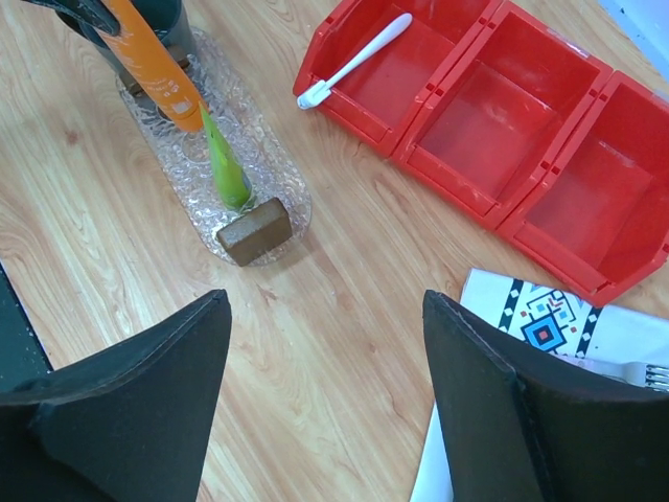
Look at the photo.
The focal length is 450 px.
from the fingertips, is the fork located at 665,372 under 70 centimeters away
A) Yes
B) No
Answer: A
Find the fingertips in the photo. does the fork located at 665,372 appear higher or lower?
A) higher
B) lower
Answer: B
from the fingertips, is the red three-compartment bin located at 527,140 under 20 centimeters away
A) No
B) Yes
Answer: A
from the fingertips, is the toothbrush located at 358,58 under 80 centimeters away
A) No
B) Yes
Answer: B
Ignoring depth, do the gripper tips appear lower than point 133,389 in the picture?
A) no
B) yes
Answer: A
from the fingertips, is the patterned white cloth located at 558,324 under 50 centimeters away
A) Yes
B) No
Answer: A
